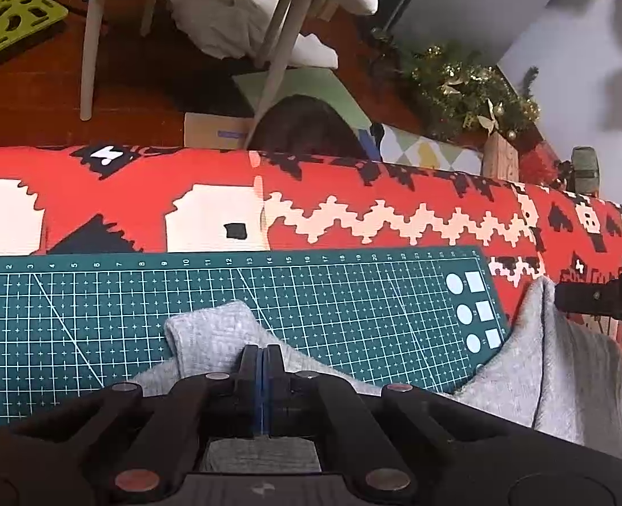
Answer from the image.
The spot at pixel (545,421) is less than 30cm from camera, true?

yep

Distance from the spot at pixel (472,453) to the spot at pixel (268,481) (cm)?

3.6

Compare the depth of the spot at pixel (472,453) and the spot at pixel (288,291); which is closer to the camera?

spot at pixel (472,453)

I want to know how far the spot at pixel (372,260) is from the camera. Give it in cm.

22.9

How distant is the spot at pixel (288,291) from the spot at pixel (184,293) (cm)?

4.9

